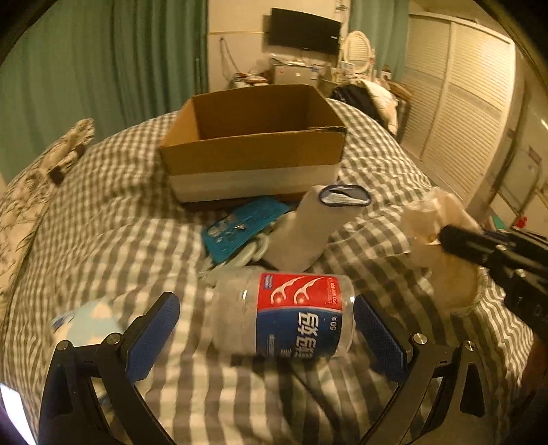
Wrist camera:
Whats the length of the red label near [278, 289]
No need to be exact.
50 mm end to end.
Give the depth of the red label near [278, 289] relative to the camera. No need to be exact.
Roughly 123 mm from the viewpoint.
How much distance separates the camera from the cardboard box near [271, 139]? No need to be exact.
Maybe 204 mm.
